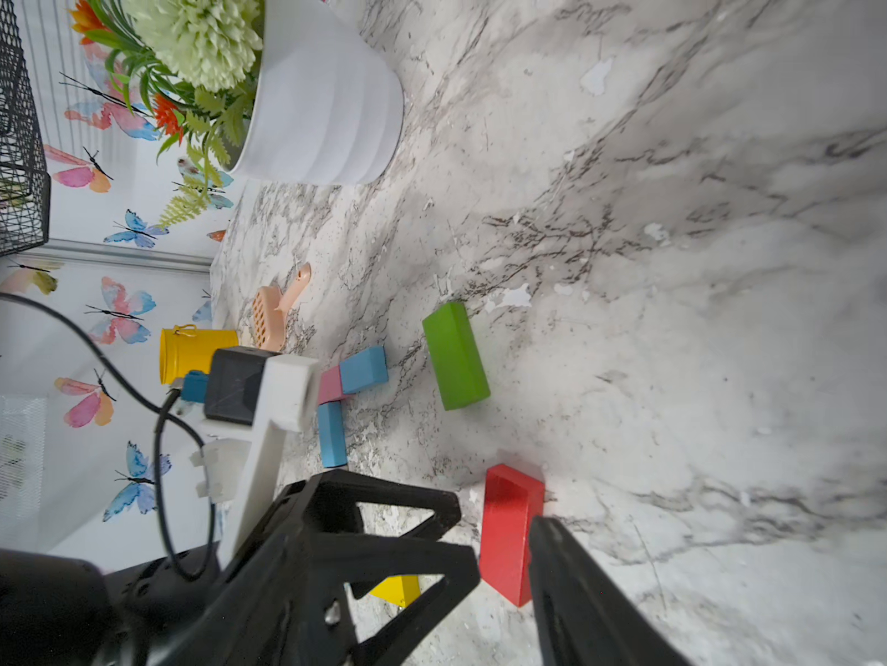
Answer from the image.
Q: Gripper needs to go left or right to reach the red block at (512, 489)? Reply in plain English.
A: To grasp the red block at (512, 489), the jaws have to slide right.
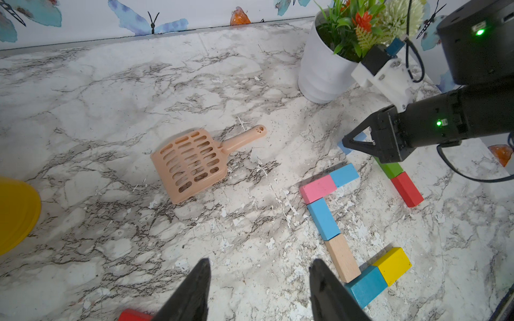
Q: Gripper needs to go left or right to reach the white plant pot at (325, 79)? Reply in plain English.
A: To grasp the white plant pot at (325, 79), the jaws have to slide right.
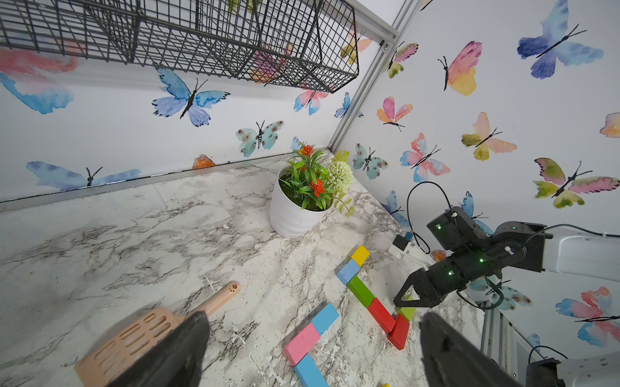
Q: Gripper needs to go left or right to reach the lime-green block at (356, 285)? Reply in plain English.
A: To grasp the lime-green block at (356, 285), the jaws have to slide right.
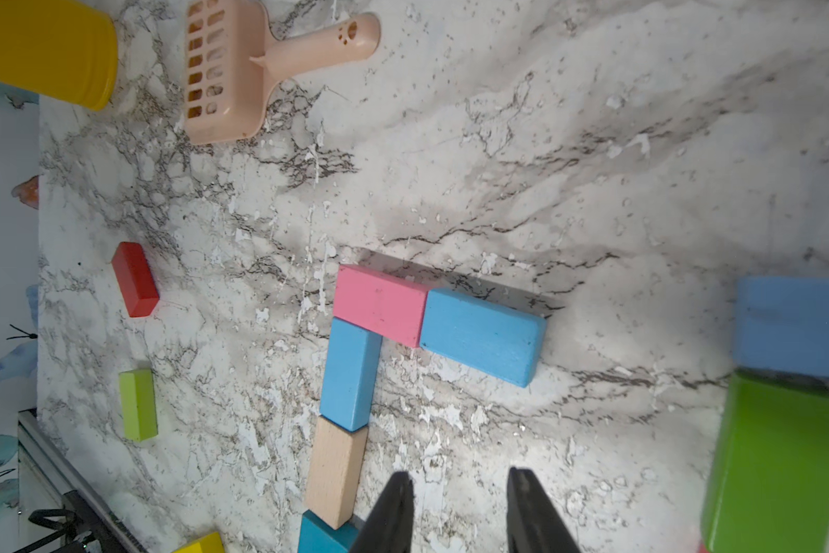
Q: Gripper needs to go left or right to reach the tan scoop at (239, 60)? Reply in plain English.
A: To grasp the tan scoop at (239, 60), the jaws have to slide left.
